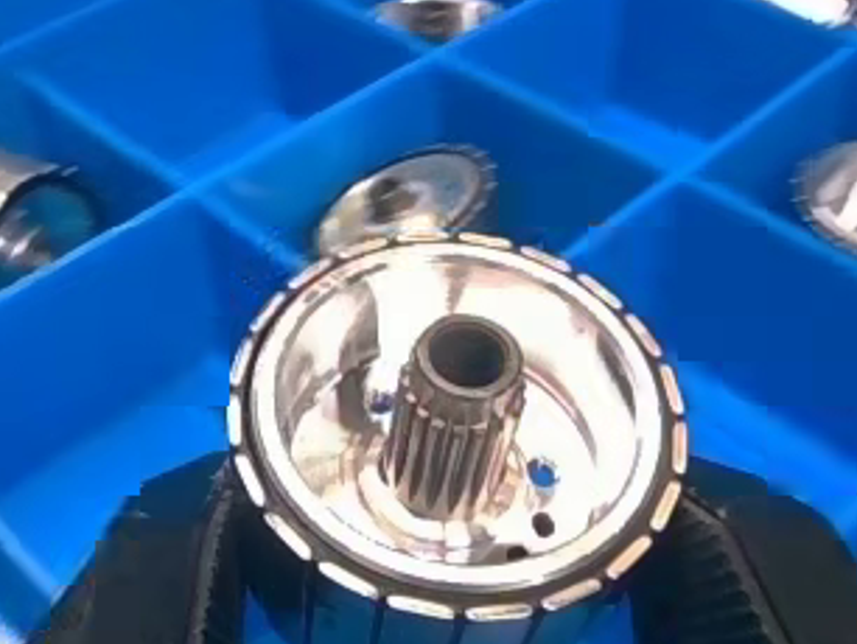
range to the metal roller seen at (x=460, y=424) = 8.2 centimeters
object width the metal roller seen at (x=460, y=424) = 3.5 centimeters
